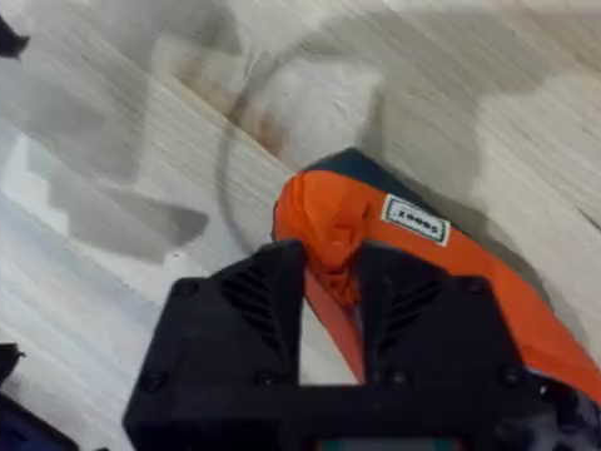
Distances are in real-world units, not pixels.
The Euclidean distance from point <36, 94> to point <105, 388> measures 21.5 cm.
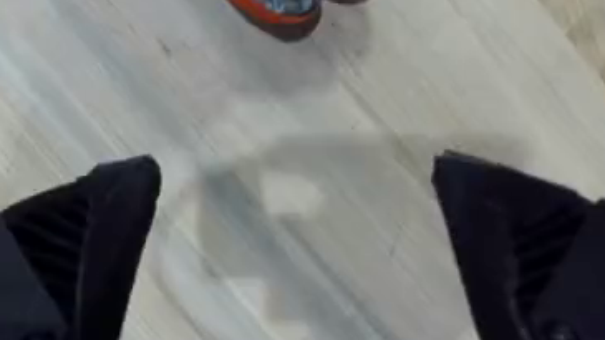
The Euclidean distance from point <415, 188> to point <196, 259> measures 15.4 cm.
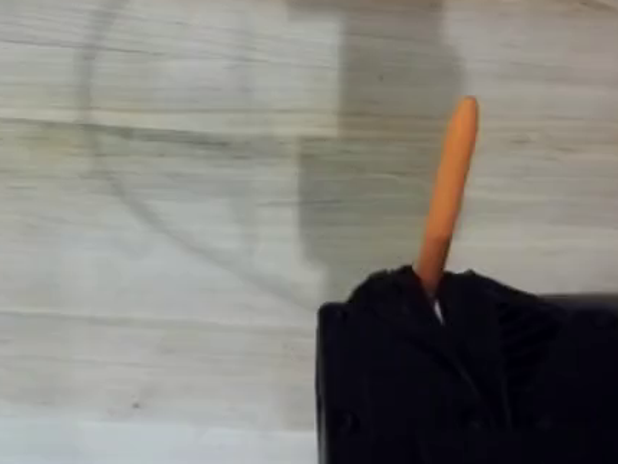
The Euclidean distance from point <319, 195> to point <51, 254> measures 18.9 cm.
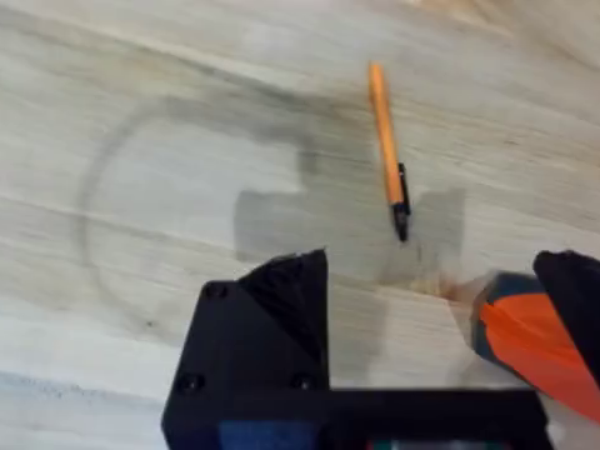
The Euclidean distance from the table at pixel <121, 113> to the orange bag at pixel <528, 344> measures 35.4 cm.
